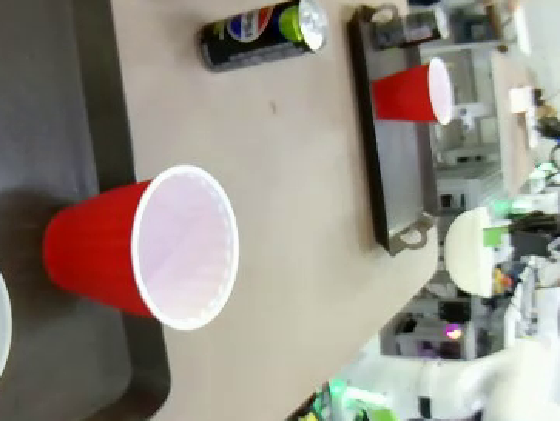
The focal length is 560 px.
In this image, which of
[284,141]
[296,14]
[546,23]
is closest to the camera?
[296,14]

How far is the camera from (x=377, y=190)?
2.780ft

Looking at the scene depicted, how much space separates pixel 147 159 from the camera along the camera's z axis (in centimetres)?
45.5

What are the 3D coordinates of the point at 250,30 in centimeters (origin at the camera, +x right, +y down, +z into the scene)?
(-2.3, -16.0, 48.0)

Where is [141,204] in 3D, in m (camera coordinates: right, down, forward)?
(-0.074, -0.003, 0.291)

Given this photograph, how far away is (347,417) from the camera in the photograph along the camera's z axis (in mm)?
1029

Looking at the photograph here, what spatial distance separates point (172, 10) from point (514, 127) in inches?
93.52

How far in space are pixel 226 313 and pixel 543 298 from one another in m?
2.62

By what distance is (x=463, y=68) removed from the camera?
3.96m

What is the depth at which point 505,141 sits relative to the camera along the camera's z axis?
229.1 cm

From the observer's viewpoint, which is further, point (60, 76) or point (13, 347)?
point (60, 76)

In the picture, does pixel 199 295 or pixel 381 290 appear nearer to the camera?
pixel 199 295

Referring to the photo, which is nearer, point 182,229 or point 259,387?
point 182,229

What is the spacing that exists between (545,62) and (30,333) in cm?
530.1

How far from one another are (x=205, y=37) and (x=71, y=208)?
0.23 meters

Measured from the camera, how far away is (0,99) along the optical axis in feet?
1.09

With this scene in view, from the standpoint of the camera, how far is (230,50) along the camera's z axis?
0.50 metres

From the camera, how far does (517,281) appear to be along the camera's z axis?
2.70 metres

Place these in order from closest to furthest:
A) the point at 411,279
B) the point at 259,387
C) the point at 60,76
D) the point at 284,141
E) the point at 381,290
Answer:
the point at 60,76, the point at 259,387, the point at 284,141, the point at 381,290, the point at 411,279

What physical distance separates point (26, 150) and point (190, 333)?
8.93 inches

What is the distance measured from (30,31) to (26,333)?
211 millimetres

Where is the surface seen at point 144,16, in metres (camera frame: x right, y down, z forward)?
(-0.114, -0.170, 0.456)

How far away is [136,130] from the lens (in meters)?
0.44
